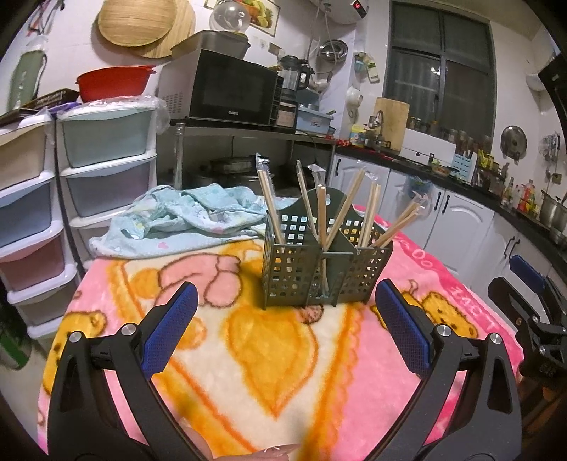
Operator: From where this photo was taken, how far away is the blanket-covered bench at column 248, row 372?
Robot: 198 millimetres
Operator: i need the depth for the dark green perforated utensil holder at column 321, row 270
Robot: 285 millimetres
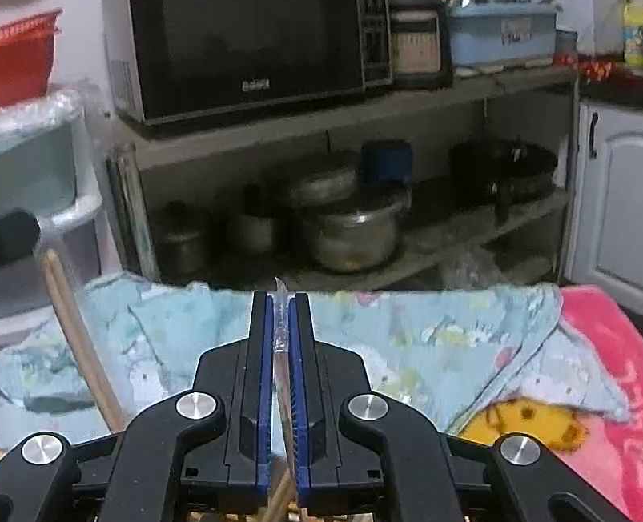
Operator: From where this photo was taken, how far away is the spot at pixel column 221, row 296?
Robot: 615 millimetres
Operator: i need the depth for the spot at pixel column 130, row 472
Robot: 65 millimetres
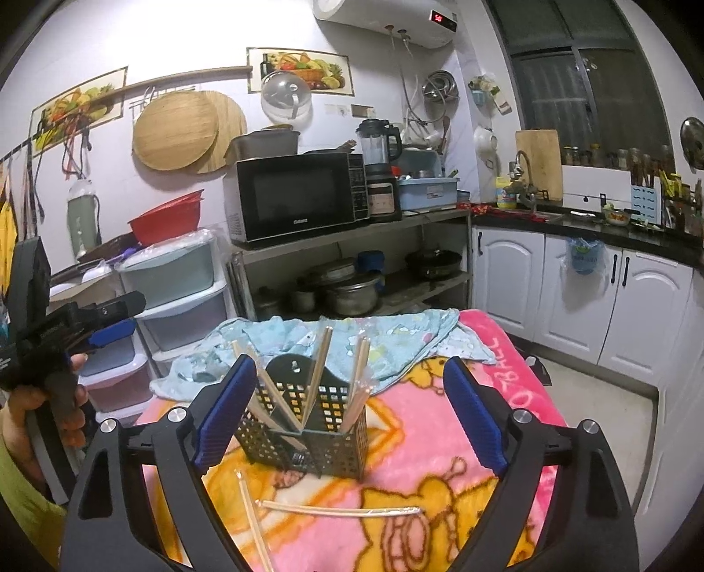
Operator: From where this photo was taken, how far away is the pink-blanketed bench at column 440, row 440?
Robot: 334 millimetres
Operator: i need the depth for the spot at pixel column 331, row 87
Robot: 1129 millimetres
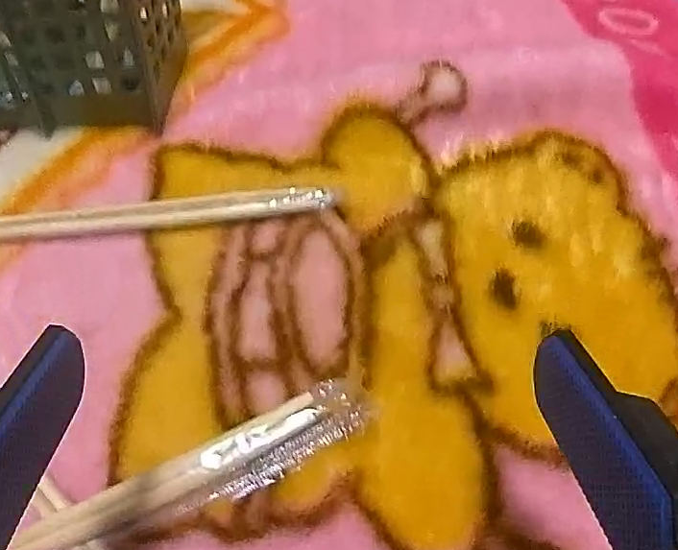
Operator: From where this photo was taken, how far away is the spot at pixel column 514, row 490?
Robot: 166 millimetres
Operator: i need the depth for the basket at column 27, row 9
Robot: 196 millimetres
